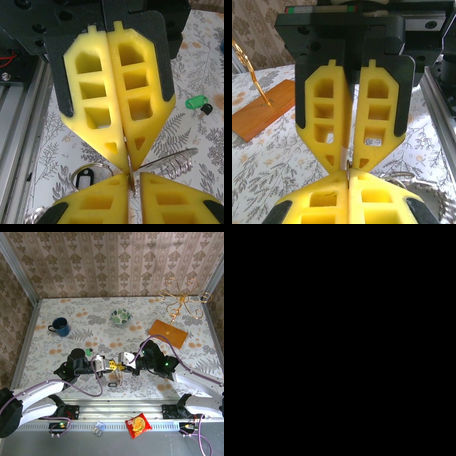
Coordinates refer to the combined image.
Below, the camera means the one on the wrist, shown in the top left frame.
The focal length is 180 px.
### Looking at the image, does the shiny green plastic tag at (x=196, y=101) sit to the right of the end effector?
Yes.

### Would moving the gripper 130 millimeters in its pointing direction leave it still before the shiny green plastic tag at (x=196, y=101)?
Yes.

